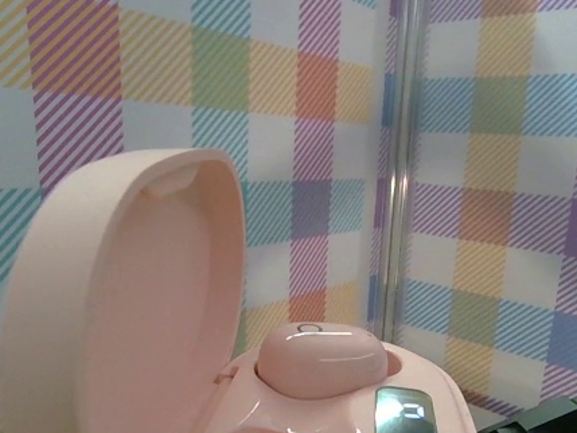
The object referred to as the pink earbud at [308, 359] is roughly 2.1 cm long.
In this image, the depth of the pink earbud at [308, 359] is roughly 8.1 cm.
